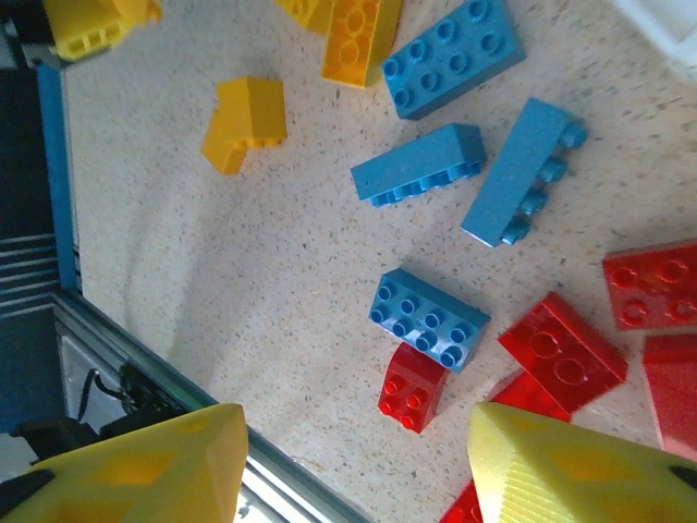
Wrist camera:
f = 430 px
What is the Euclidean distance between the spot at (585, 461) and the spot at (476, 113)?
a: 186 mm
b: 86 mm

a

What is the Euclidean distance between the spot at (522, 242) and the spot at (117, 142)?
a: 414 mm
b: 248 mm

a

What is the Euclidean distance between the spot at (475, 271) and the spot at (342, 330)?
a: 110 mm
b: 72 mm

a

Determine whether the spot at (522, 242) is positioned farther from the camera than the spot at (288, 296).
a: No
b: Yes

a

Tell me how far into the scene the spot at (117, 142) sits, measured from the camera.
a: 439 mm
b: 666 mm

a

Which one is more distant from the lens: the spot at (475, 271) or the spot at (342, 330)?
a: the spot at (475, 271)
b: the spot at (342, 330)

b

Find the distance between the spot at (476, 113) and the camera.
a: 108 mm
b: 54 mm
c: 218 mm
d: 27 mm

c

